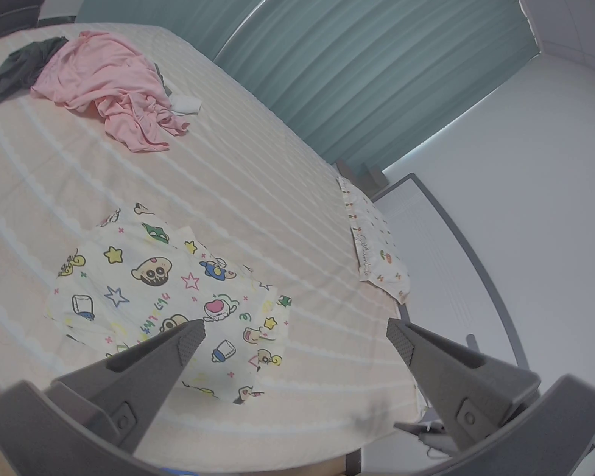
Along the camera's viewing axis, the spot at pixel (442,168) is 46 inches out.
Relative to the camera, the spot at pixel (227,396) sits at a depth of 8 inches.
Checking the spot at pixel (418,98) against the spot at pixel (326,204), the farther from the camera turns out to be the spot at pixel (418,98).
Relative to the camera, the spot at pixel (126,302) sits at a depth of 7 inches.
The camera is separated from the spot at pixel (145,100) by 11 inches.
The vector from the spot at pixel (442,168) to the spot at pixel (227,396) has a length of 65 inches.
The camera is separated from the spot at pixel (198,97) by 22 inches.
